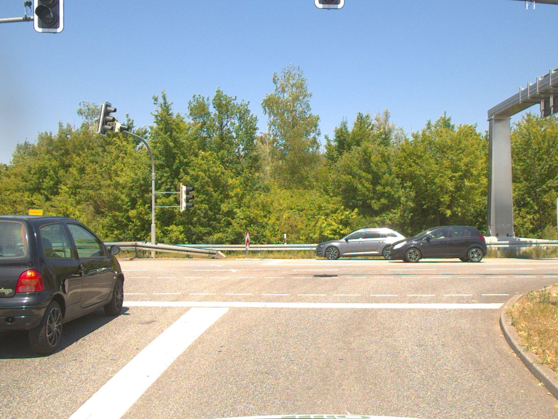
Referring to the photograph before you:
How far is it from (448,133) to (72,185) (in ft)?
95.8

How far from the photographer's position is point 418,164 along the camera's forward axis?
33014mm

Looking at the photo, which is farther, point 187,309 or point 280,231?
point 280,231

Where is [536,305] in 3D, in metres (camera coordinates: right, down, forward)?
(3.77, 1.34, 8.15)

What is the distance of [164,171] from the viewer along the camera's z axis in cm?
3778

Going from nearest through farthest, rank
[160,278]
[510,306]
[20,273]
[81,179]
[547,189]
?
[20,273] < [510,306] < [160,278] < [547,189] < [81,179]

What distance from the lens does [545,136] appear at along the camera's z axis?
139ft

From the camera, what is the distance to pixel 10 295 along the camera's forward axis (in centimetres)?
580

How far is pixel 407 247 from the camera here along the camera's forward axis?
23689 millimetres

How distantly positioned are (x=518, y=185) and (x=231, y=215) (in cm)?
1942

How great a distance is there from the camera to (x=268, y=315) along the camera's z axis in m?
8.34

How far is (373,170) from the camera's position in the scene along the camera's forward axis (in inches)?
1282

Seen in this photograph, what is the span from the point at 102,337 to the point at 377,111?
60.6m

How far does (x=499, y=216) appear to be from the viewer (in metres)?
31.6

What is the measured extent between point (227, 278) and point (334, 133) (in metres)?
25.9

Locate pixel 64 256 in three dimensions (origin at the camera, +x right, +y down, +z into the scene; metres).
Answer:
(-2.36, 0.50, 6.27)

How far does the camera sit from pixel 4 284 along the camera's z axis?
18.9ft

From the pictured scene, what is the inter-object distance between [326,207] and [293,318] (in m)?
27.2

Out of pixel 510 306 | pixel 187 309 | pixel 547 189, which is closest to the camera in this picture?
pixel 510 306

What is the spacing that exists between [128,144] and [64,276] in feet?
139

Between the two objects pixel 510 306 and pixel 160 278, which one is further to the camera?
pixel 160 278

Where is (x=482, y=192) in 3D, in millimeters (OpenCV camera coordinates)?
(14080, -1133, 38560)

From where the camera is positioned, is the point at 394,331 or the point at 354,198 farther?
the point at 354,198
